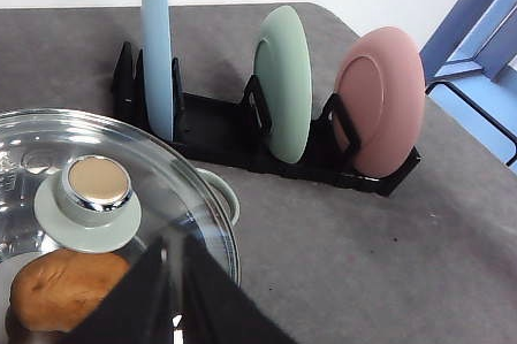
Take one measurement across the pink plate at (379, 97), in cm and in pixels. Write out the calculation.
Real size ~ 19.2 cm
Edge pixels: (378, 29), (378, 177)
Size in the image = 177 - 29 = 148 px
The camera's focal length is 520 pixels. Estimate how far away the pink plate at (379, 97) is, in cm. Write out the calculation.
Depth = focal length * real size / size in the image = 520 * 19.2 / 148 = 67.5 cm
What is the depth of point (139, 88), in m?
0.62
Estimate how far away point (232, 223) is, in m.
0.42
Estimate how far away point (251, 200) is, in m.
0.65
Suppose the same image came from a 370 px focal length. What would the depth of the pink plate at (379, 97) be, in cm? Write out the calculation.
Depth = focal length * real size / size in the image = 370 * 19.2 / 148 = 48.0 cm
